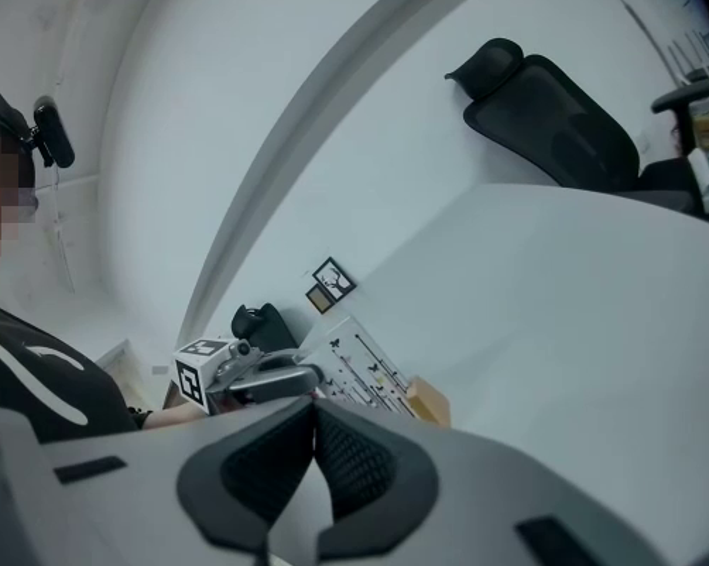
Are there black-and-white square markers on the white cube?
Yes, there are.

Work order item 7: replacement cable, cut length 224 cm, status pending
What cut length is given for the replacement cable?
224 cm

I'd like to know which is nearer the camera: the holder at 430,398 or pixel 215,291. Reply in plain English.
The holder at 430,398.

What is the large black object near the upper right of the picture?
A mesh office chair

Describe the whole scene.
A tilted wide-angle view shows a white-walled room with a large pale tabletop and dark gripper jaws at the bottom edge. A person in a black top is on the left, near a handheld device with a marker cube on it. Office seating and framed pictures appear in the background.

